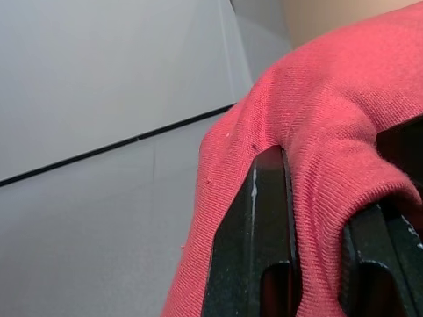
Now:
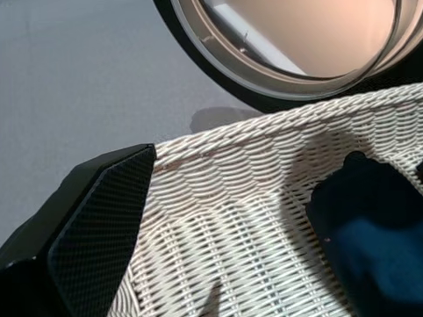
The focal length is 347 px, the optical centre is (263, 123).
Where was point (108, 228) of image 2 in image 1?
on the gripper
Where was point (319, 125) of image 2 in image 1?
out of view
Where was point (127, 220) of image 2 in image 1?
on the gripper
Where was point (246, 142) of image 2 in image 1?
out of view
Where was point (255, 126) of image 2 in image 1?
out of view
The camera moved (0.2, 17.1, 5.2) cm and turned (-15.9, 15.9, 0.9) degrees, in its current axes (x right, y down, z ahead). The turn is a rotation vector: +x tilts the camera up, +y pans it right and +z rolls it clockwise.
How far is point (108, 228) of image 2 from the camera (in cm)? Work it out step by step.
In image 1: it moves with the camera, so can't triangulate
Depth by eye ≈ 8.4 cm
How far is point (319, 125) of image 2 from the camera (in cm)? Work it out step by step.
In image 1: out of view, so can't triangulate
Depth by eye ≈ 30.4 cm
